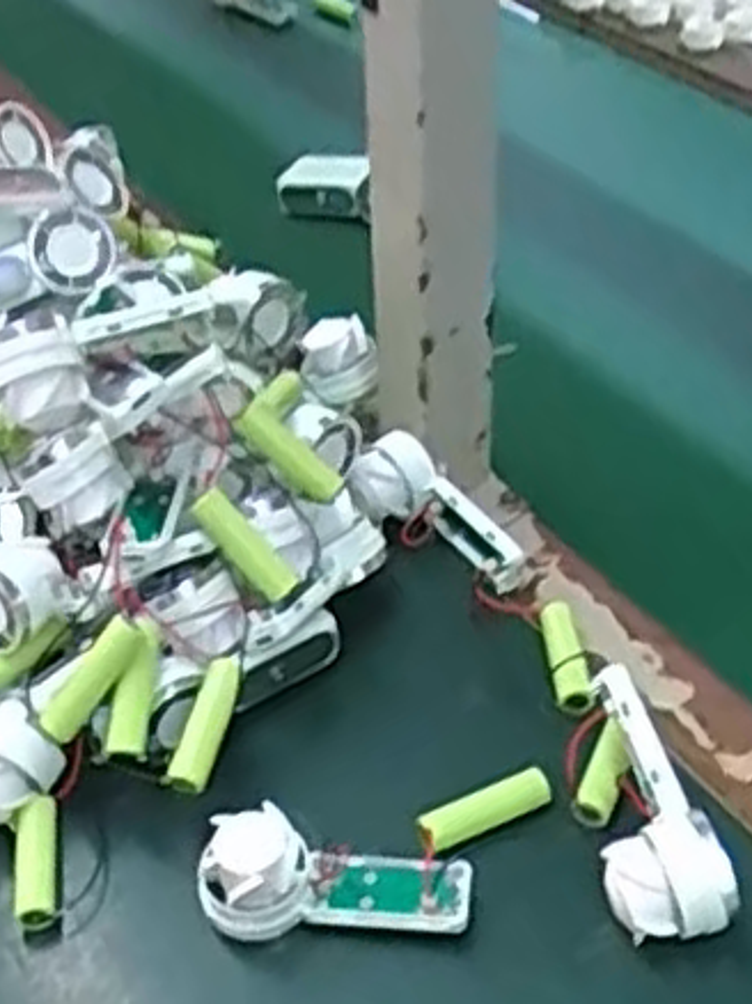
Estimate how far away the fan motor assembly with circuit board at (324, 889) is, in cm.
47.6
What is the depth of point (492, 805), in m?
0.49
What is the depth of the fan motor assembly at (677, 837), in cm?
48.0
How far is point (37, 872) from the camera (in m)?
0.49
